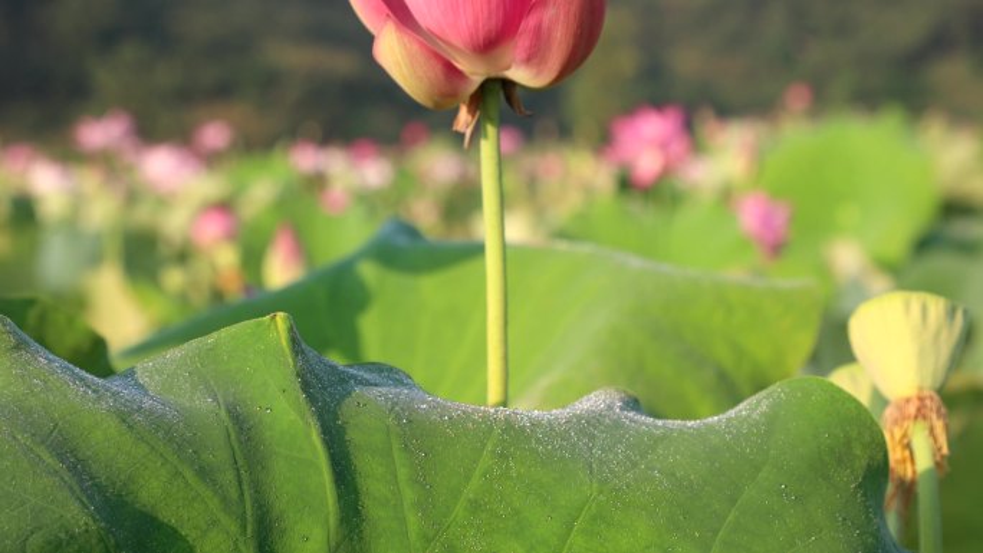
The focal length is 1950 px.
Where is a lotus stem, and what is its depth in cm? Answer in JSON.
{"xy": [495, 243], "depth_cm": 106.2}
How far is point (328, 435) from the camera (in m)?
0.96
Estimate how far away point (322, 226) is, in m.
3.14
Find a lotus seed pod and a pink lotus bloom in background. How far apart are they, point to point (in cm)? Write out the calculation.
Lotus seed pod: pixel (907, 341), depth ≈ 109.0 cm
Pink lotus bloom in background: pixel (650, 144), depth ≈ 411.2 cm
Difference across the image ≈ 33.1 cm
Depth difference = 411.2 - 109.0 = 302.2 cm
Straight-line distance = √(difference across the image² + depth difference²) = √(33.1² + 302.2²) = 304.0 cm
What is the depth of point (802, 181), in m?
4.54
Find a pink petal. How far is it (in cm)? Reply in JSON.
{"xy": [421, 68], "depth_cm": 104.2}
